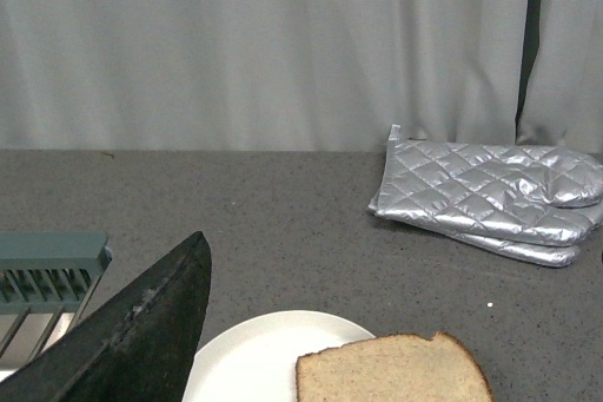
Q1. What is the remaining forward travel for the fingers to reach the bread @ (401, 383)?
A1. About 0.128 m, forward only.

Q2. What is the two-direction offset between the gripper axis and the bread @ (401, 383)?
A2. Move 0.021 m to the right and 0.237 m down.

